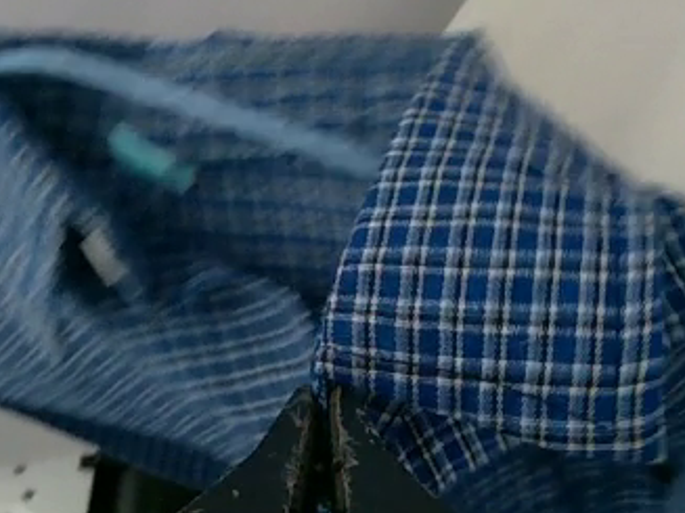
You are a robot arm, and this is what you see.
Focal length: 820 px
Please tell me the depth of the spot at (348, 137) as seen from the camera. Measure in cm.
19.8 centimetres

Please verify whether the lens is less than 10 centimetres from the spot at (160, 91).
no

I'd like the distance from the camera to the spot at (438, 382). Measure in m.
0.151 metres

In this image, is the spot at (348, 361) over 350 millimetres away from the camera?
no

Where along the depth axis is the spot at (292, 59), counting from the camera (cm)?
20.6 centimetres

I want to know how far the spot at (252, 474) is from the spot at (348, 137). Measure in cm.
11.4 centimetres

